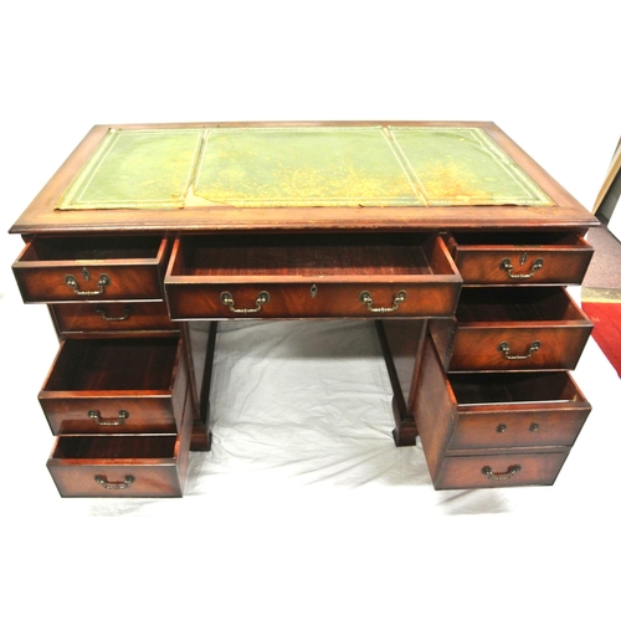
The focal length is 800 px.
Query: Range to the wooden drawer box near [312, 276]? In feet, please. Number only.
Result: 5.5
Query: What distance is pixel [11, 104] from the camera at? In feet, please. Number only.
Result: 7.5
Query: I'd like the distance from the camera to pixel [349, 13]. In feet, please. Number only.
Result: 7.1
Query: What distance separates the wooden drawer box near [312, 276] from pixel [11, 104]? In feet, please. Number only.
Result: 3.8
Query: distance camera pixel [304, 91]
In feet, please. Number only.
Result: 7.5
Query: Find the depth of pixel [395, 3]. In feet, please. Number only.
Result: 7.1
